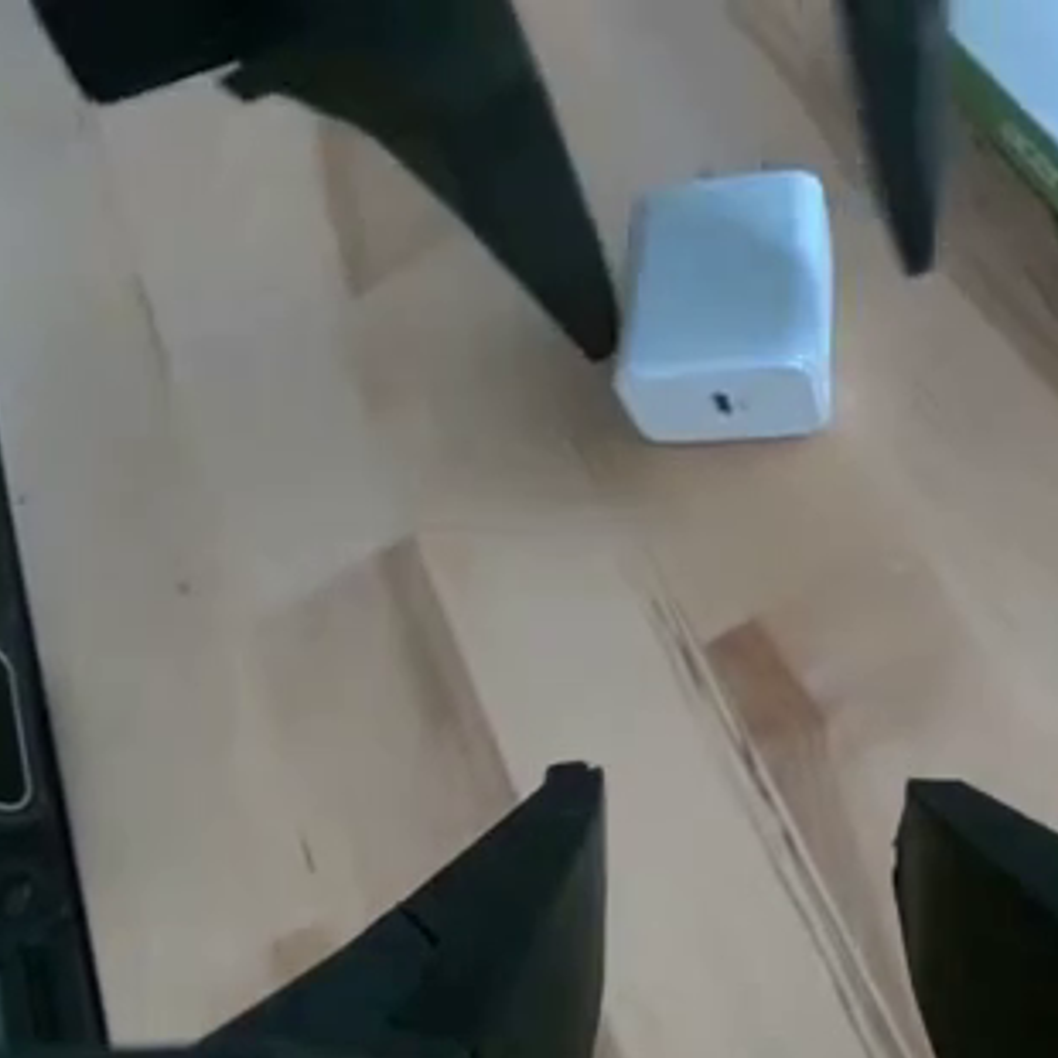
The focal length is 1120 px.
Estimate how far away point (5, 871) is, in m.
0.229
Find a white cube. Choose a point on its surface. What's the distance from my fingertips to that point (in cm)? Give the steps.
Where the fingertips would meet: at (762, 807), depth ≈ 10.9 cm
White cube: at (728, 305), depth ≈ 20.5 cm
Forward = object depth - fingertip depth = 20.5 - 10.9 = 9.6 cm
Right of the fingertips ≈ 0.3 cm
Down from the fingertips ≈ -7.6 cm
Distance = √(forward² + right² + down²) = √(9.6² + 0.3² + (-7.6)²) = 12.2 cm
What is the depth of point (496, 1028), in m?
0.063
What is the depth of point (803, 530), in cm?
21.4
